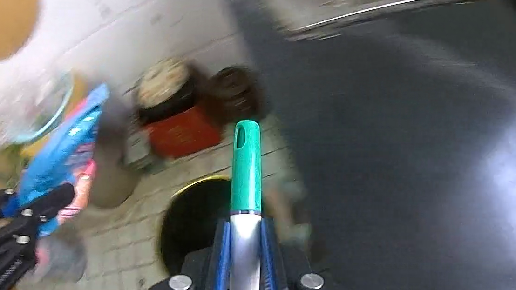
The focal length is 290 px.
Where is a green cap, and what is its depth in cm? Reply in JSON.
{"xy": [245, 166], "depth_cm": 12.9}
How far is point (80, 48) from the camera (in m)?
0.894
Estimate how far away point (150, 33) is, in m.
0.948
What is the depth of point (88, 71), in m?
0.996
